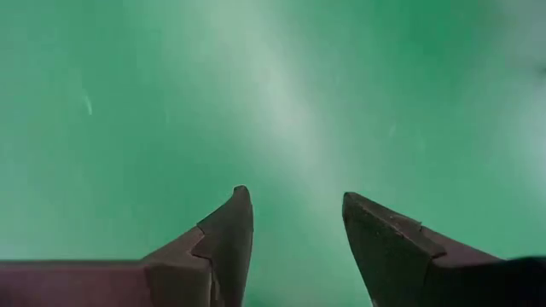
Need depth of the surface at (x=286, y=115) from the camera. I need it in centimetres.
The camera is 19.2 centimetres from the surface at (x=286, y=115).
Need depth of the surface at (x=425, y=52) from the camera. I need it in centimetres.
The camera is 21.3 centimetres from the surface at (x=425, y=52).
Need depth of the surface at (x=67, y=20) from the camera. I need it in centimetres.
The camera is 16.7 centimetres from the surface at (x=67, y=20).
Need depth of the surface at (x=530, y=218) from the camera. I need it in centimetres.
The camera is 23.0 centimetres from the surface at (x=530, y=218).
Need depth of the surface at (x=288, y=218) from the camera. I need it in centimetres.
The camera is 19.2 centimetres from the surface at (x=288, y=218).
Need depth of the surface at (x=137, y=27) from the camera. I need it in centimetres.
The camera is 17.5 centimetres from the surface at (x=137, y=27).
